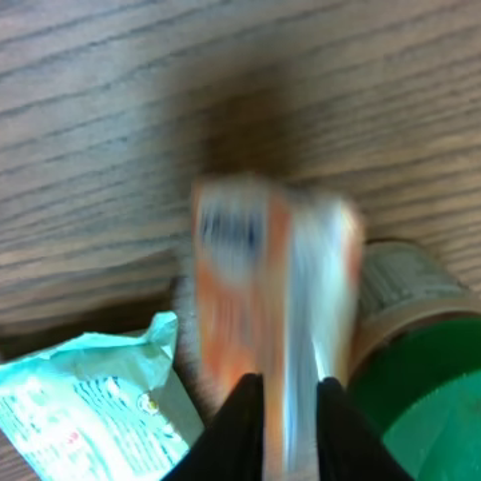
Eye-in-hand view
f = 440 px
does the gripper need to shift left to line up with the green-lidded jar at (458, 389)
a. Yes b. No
b
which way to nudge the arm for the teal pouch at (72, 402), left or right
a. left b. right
a
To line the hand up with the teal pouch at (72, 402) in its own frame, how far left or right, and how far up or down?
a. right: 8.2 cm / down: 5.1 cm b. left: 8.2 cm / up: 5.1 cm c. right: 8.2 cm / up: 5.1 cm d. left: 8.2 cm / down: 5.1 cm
d
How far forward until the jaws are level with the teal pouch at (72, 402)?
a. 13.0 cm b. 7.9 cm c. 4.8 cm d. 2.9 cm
c
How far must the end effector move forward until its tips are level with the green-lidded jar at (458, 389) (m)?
0.014 m
